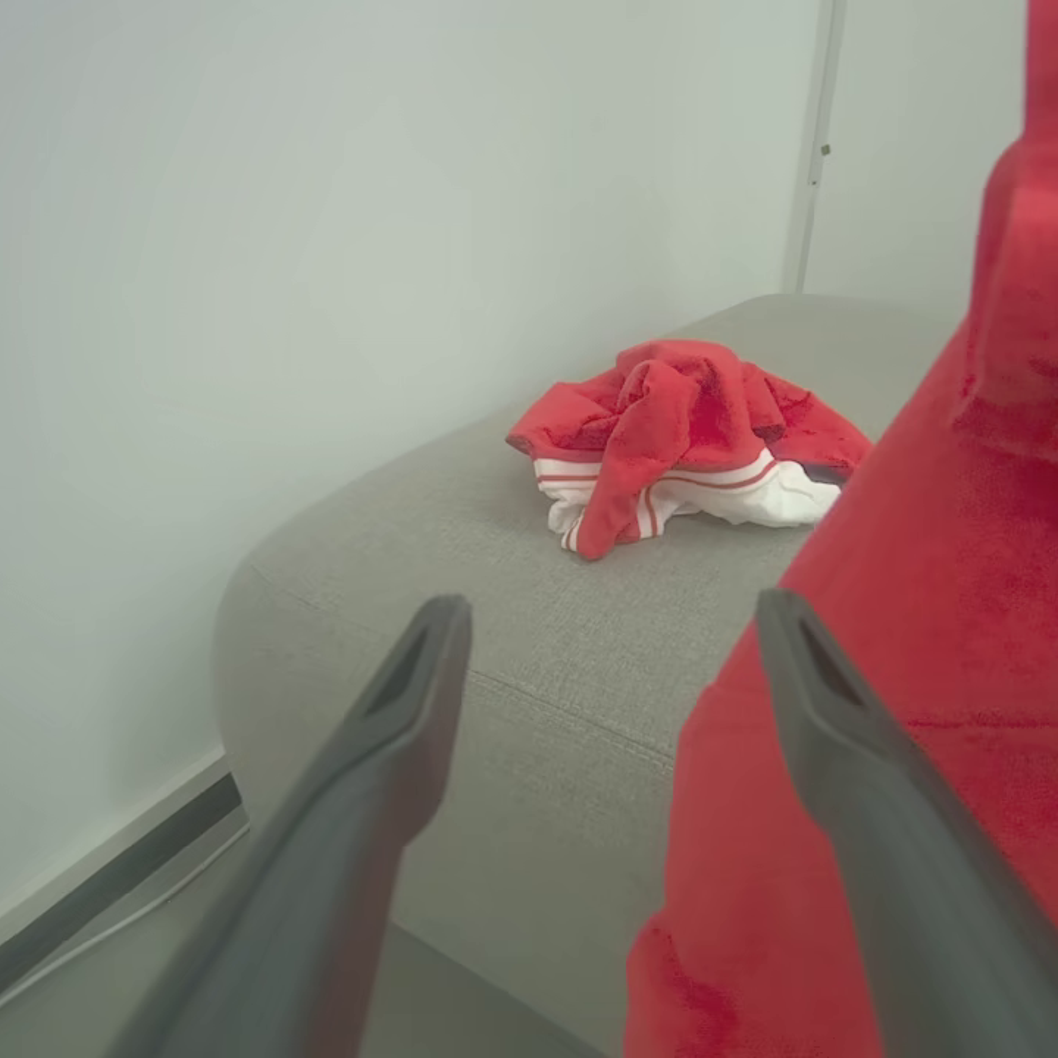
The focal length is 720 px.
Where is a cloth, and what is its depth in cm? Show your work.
Pixel: (667, 438)
Opposite edges: (672, 340), (699, 509)
Apparent size = sqrt((699 - 672)^2 + (509 - 340)^2) = 171 px
Real size ≈ 10.2 cm
Depth = focal length * real size / apparent size = 720 * 10.2 / 171 = 42.9 cm
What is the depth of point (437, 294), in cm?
74.1
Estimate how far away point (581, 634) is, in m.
0.386
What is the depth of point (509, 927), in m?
0.410
